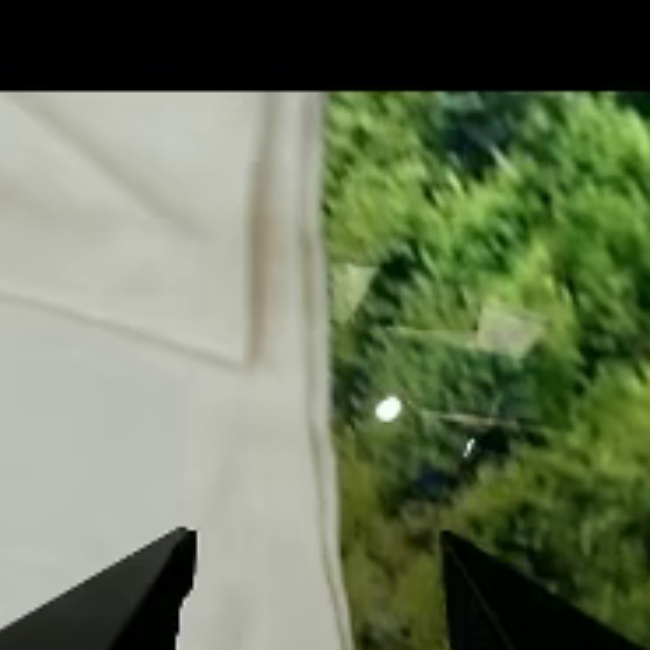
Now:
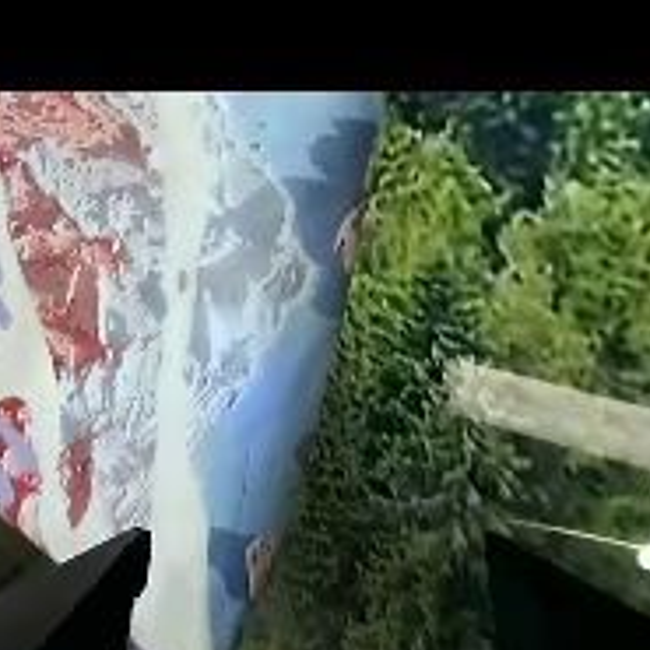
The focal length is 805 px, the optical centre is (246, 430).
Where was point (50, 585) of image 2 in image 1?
on the gripper
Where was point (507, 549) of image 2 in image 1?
on the gripper
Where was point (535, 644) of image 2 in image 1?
on the gripper
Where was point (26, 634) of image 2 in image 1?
on the gripper
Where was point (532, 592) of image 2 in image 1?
on the gripper
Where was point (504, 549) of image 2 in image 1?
on the gripper
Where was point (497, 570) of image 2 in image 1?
on the gripper
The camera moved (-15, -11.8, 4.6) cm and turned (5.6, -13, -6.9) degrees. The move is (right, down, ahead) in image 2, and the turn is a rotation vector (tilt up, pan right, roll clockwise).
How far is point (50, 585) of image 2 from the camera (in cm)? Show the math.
In image 1: it moves with the camera, so can't triangulate
Depth ≈ 13.4 cm
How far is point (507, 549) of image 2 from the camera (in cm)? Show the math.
In image 1: it moves with the camera, so can't triangulate
Depth ≈ 15.4 cm
